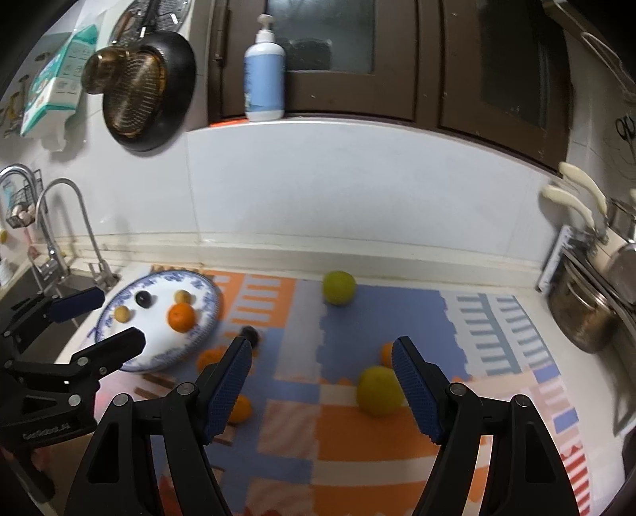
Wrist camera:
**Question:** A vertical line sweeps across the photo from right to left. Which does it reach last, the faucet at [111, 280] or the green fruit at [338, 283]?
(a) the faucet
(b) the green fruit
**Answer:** a

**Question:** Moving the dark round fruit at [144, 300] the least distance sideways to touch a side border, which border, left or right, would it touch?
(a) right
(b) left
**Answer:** b

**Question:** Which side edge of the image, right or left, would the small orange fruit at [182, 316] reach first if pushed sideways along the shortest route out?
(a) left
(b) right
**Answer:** a

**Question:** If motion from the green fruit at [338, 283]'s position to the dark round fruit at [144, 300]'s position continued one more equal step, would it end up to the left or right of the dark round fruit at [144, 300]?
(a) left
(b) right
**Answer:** a

